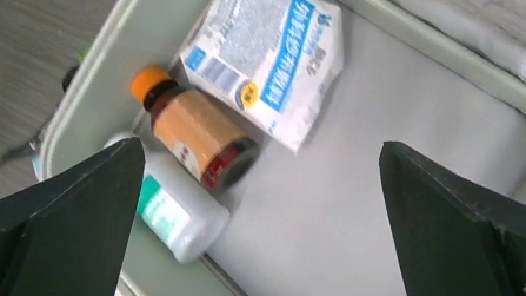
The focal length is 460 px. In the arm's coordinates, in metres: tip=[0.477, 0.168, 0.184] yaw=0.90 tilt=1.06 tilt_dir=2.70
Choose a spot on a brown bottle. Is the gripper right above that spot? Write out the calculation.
Brown bottle: at (214, 149)
Going straight down, the gripper lands at: (358, 154)
Error right in the image ≈ -0.082 m
Error up in the image ≈ 0.004 m
Image right, in the arm's axes = (cos(yaw), sin(yaw)) = (cos(0.90), sin(0.90)) = (0.622, 0.783)
Image up, in the arm's axes = (-sin(yaw), cos(yaw)) = (-0.783, 0.622)
Move = error right × image right + error up × image up = -0.082 × (0.622, 0.783) + 0.004 × (-0.783, 0.622) = (-0.054, -0.062) m
Target = tip + move = (0.477, 0.168) + (-0.054, -0.062) = (0.423, 0.106) m
Distance to move = √((-0.054)² + (-0.062)²) = 0.082 m
Lined up (within 0.02 m)? 0.082 ≥ 0.02, so no
